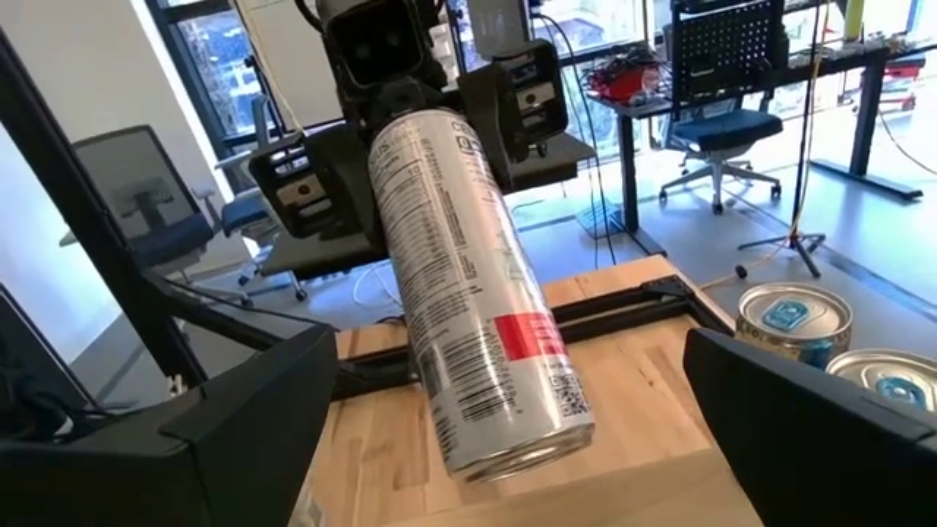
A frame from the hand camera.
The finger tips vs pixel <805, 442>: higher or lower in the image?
higher
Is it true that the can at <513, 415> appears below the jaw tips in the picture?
yes
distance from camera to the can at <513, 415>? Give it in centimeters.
about 15.7 cm
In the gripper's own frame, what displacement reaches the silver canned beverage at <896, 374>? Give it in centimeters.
right by 17.1 cm, down by 6.1 cm, forward by 7.9 cm
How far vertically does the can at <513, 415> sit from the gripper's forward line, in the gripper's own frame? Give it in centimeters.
down by 4.7 cm
